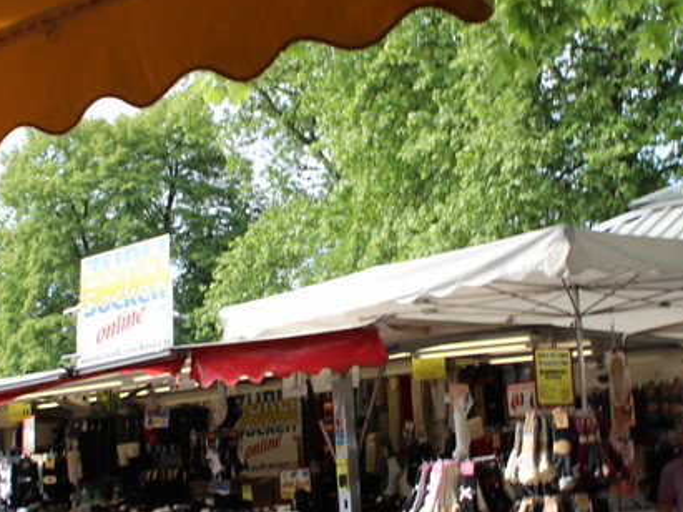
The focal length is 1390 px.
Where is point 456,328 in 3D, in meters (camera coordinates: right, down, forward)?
(0.82, 0.51, 9.84)

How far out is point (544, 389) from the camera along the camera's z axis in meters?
8.34

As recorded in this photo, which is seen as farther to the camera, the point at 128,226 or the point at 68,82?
the point at 128,226

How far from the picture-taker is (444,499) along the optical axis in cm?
847

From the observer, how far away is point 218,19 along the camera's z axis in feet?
10.5

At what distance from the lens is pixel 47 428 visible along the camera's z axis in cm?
1269

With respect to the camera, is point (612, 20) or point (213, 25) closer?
point (213, 25)

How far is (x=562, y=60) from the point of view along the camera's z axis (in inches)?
920

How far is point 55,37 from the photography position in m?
3.38

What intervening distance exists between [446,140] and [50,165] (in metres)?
18.7

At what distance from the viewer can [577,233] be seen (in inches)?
314

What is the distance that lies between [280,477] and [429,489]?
307cm

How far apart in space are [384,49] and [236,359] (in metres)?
15.0

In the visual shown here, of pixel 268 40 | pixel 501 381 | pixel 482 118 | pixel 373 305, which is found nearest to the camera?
pixel 268 40

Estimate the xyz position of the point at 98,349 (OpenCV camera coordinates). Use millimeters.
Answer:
(-1880, 728, 10831)

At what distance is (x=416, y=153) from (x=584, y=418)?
1571cm

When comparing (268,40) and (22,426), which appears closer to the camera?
(268,40)

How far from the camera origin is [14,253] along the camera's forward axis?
39572 millimetres

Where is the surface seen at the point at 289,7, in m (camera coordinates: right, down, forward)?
(-0.11, -0.55, 3.10)

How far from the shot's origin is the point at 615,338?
36.0 ft

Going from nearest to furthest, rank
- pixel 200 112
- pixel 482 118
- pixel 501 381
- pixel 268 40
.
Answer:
1. pixel 268 40
2. pixel 501 381
3. pixel 482 118
4. pixel 200 112

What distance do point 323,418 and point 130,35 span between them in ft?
26.2

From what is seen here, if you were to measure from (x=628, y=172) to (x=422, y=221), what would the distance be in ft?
11.7
